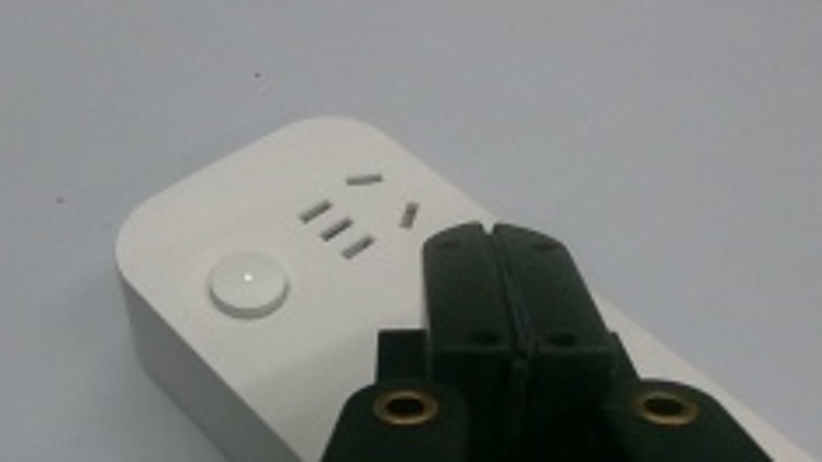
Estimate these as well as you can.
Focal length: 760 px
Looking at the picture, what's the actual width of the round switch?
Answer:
0.014 metres
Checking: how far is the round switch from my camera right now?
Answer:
0.141 metres
